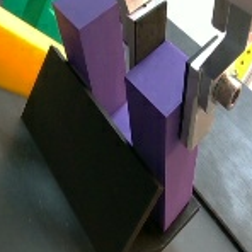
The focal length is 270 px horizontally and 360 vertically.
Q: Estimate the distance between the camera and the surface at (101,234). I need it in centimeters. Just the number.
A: 15.5
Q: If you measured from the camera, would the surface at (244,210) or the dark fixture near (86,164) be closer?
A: dark fixture near (86,164)
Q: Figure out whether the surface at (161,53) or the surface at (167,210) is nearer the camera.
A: surface at (161,53)
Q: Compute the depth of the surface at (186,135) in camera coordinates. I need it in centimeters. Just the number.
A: 12.6
